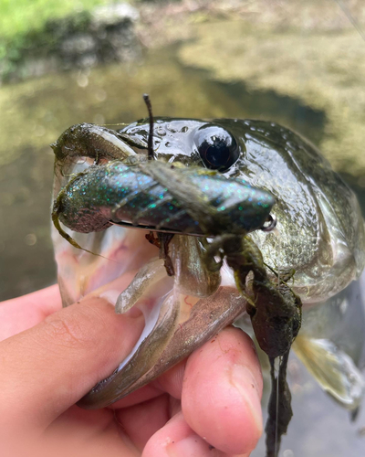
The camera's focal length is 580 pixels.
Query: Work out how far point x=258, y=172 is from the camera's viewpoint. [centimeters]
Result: 23.3
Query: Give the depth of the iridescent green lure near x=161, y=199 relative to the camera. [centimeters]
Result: 15.8
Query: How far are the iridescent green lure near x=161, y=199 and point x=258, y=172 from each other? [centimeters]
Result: 8.4
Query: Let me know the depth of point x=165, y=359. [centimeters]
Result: 20.4
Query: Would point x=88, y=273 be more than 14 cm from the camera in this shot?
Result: yes
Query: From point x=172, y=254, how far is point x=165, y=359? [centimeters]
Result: 3.9
